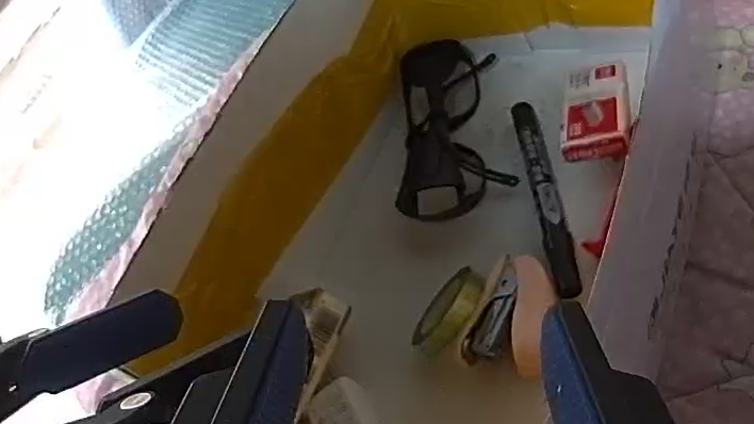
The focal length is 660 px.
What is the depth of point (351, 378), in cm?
34.3
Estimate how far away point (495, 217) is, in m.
0.369
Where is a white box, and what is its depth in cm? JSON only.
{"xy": [279, 204], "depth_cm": 37.9}
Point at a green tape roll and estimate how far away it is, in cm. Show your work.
Position in the image: (452, 309)
Endpoints: (422, 353), (476, 272)
Size in the image = √((476 - 422)² + (353 - 272)²) = 97 px
Real size ≈ 4.7 cm
Depth = focal length · real size / size in the image = 660 · 4.7 / 97 = 32.0 cm
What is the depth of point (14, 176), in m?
2.446
